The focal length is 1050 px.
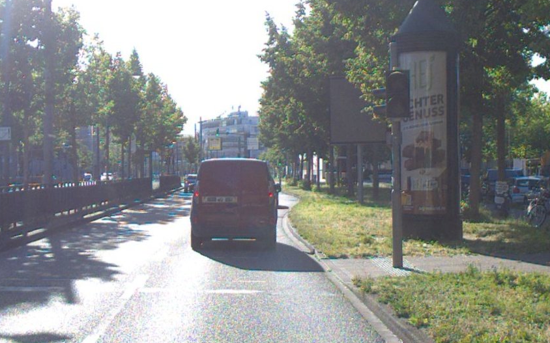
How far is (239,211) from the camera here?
66.8ft

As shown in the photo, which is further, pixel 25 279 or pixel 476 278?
pixel 25 279

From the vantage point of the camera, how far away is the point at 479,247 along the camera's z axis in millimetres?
20576

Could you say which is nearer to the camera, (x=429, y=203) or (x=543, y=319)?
(x=543, y=319)

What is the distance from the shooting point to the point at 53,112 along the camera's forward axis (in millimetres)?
34260

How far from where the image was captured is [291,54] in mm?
58717

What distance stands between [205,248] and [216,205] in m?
2.45

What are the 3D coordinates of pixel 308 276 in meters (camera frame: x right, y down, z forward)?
(0.53, 1.58, 16.57)

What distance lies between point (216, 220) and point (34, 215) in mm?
8565

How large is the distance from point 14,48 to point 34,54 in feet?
3.98

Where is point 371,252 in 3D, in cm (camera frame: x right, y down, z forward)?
(187, 150, 2034)

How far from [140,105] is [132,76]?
9.98 m

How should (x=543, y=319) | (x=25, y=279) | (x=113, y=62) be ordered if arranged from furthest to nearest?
(x=113, y=62) → (x=25, y=279) → (x=543, y=319)

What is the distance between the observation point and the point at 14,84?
28.4m

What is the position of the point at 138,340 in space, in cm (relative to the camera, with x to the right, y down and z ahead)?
(-131, 154, 1003)

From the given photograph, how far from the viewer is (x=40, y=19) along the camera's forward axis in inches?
1136

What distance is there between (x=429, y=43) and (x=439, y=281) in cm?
985

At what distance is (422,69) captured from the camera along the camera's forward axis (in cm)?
2312

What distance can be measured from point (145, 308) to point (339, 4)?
57.3ft

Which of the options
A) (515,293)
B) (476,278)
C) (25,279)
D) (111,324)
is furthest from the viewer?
(25,279)

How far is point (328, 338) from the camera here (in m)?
10.5

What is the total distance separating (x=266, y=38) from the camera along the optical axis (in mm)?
59385

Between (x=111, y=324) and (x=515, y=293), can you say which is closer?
(x=111, y=324)
